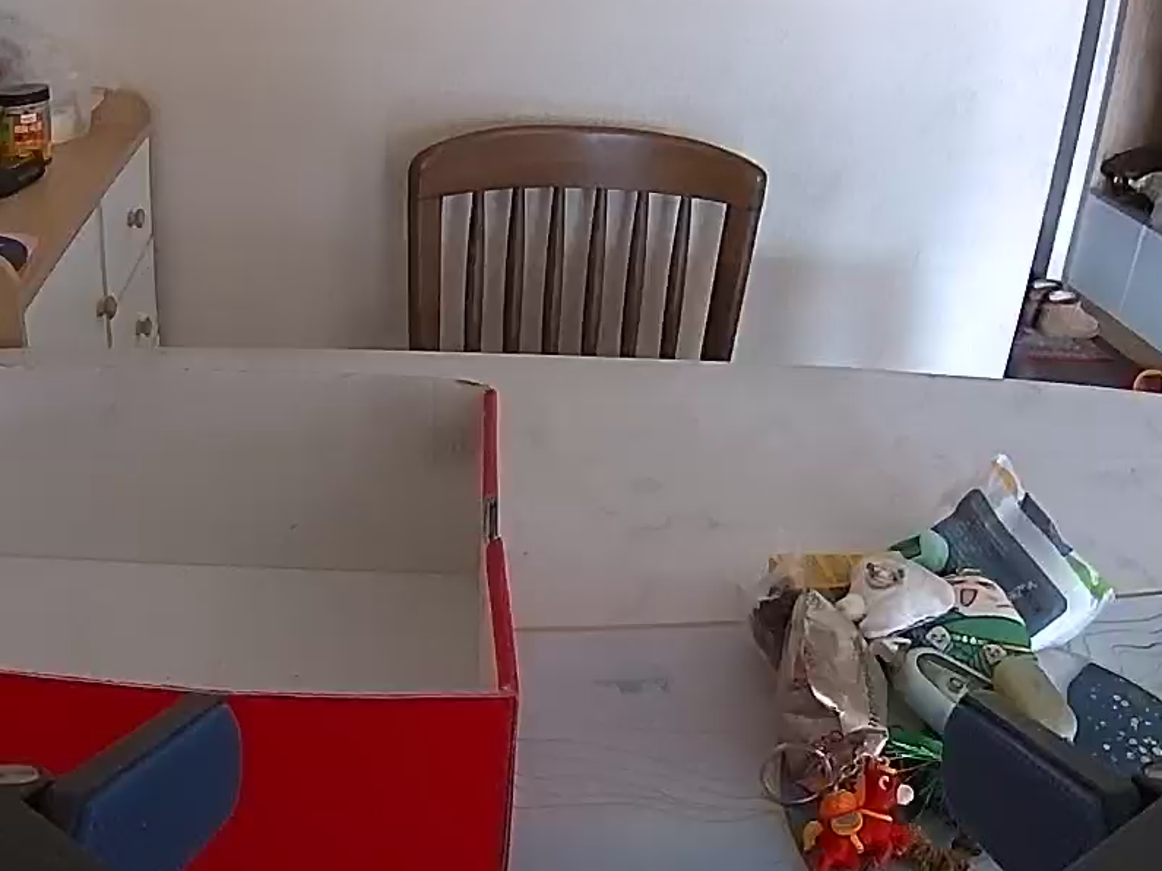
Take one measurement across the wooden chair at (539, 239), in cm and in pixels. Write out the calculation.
Physical size: about 44.2 cm
Opposite edges: (406, 235), (754, 246)
Size in pixels = sqrt((754 - 406)^2 + (246 - 235)^2) = 348 px
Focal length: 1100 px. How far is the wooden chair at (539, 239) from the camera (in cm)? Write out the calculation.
Distance = focal length * physical size / size in pixels = 1100 * 44.2 / 348 = 139.7 cm
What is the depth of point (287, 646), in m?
0.495
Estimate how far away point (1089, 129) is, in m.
3.051
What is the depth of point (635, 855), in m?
0.411
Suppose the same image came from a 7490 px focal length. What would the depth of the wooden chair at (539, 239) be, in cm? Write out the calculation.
Distance = focal length * physical size / size in pixels = 7490 * 44.2 / 348 = 951.3 cm
